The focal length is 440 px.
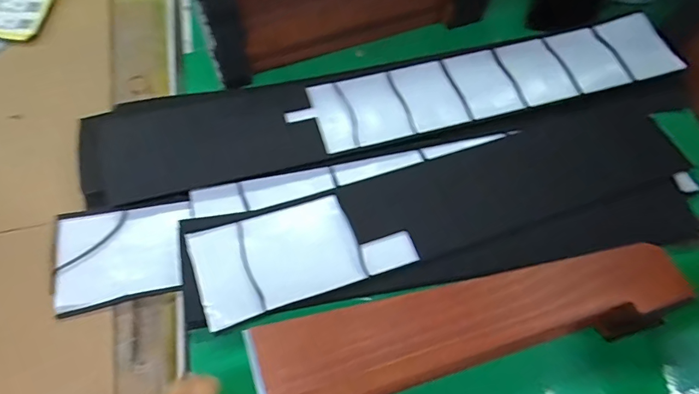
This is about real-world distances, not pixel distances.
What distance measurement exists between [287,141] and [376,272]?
0.166 meters

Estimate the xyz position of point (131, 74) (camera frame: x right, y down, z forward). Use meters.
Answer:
(-0.266, -0.149, 0.511)

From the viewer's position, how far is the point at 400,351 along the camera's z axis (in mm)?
330

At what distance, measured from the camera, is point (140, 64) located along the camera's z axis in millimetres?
518

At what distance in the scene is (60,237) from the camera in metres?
0.397

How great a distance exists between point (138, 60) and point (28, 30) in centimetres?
14.0

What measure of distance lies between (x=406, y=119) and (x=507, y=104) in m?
0.116

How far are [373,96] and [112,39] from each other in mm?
343

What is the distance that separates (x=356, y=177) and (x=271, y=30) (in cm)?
19.5

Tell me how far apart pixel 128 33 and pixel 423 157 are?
0.408 metres

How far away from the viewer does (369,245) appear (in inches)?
15.97

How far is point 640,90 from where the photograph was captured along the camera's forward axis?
0.520 m

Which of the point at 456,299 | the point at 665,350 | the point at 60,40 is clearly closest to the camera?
the point at 456,299

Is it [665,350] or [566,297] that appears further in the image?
[665,350]

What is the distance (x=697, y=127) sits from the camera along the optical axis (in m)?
0.538

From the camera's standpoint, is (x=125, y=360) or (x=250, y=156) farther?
(x=250, y=156)

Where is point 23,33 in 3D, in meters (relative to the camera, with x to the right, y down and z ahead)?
(-0.400, -0.201, 0.505)

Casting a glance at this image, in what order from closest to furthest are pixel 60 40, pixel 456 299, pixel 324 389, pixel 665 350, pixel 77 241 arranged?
pixel 324 389 < pixel 456 299 < pixel 77 241 < pixel 665 350 < pixel 60 40

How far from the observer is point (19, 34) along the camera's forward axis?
1.655 feet

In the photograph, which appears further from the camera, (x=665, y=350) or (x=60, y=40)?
(x=60, y=40)

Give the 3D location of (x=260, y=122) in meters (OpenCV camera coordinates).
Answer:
(-0.095, -0.078, 0.454)

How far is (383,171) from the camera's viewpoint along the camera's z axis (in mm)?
471

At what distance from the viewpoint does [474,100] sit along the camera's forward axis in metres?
0.501
